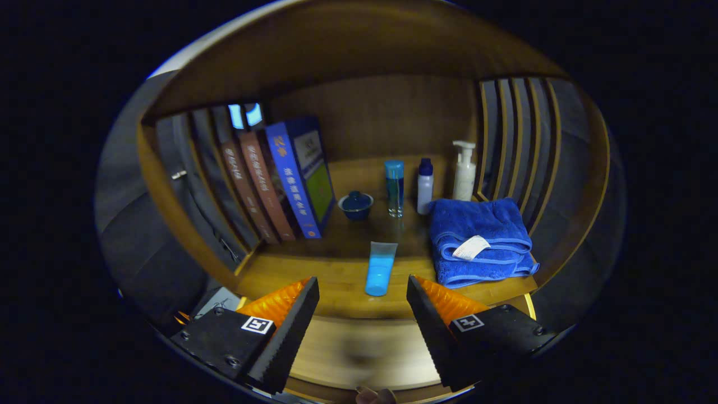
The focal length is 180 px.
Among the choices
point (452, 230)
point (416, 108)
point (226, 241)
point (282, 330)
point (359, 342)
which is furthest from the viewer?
point (226, 241)

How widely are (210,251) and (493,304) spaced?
480 millimetres

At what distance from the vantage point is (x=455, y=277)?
20.5cm

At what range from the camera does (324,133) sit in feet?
1.445

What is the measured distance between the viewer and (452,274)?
0.684ft

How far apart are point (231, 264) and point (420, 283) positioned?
61.89 inches

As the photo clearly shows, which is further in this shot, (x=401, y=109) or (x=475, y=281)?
(x=401, y=109)

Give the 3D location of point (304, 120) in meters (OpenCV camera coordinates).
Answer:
(-0.128, -0.225, 0.344)

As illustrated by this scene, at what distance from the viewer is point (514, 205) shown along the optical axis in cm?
25.0

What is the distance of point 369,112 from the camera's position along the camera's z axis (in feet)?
1.279

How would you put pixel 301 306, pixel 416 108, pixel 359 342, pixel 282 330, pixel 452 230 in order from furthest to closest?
pixel 416 108 > pixel 452 230 > pixel 359 342 > pixel 301 306 > pixel 282 330

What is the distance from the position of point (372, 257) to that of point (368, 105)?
390mm

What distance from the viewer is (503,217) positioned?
9.59 inches

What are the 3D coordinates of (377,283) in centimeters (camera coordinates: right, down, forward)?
(2.3, 12.7, 25.4)

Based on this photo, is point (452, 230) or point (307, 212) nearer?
point (452, 230)

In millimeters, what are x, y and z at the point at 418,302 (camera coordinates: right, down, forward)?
(38, 73, 107)

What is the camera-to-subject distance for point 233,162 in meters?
0.293

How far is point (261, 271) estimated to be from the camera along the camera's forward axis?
0.316m

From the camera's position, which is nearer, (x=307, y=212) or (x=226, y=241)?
(x=307, y=212)

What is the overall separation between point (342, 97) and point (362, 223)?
360mm

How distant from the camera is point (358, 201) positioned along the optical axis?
0.428 meters

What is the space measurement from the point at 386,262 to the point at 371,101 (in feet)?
1.338

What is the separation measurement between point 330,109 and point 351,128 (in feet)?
0.269
